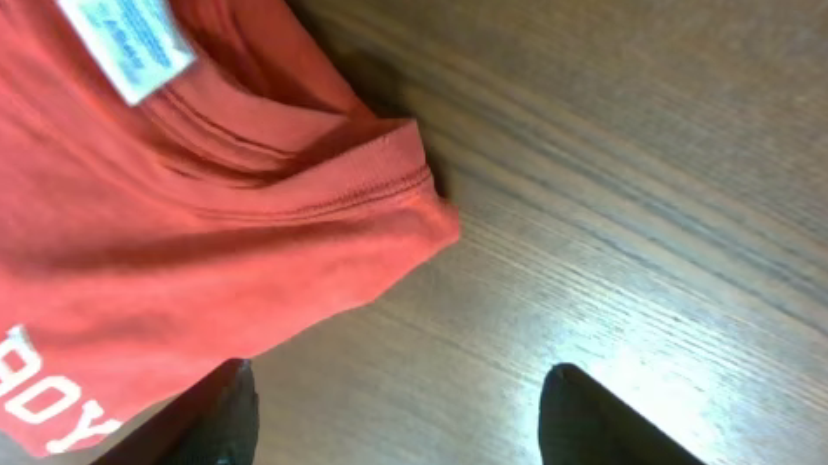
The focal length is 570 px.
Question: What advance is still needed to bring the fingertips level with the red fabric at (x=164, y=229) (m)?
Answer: Looks like 0.098 meters.

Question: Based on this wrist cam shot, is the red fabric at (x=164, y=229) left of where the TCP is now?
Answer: Yes

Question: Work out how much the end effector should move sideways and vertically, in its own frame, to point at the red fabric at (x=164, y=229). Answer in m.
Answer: Shift 0.081 meters to the left and 0.024 meters down.

